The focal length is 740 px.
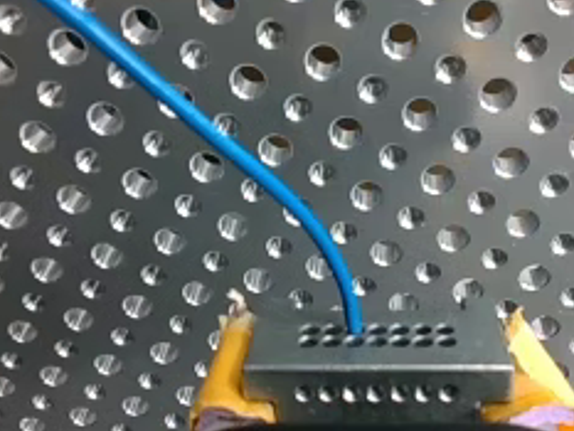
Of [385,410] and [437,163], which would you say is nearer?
[385,410]

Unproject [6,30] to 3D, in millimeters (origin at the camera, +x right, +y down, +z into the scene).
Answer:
(-68, -45, 193)

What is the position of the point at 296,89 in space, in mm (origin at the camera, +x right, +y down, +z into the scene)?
(3, -32, 191)

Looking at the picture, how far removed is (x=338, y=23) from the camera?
181 mm

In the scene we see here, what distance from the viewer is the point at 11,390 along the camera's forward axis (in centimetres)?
26.5

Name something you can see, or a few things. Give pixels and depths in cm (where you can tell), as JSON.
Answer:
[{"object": "connector", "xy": [383, 350], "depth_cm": 11.5}, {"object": "blue cable", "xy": [210, 134]}]

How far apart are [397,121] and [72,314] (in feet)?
0.402

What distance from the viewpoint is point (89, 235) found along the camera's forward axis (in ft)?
0.734

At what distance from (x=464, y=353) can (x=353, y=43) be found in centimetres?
9.5

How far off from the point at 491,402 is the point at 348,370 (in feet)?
0.075

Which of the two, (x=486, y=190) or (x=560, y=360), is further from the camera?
(x=560, y=360)

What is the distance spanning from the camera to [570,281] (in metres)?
0.213

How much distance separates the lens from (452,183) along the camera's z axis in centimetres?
20.1

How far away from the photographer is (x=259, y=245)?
0.219 metres

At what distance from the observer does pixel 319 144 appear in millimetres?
199

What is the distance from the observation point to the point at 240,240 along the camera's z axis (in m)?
0.218

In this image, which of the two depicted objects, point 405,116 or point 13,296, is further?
point 13,296
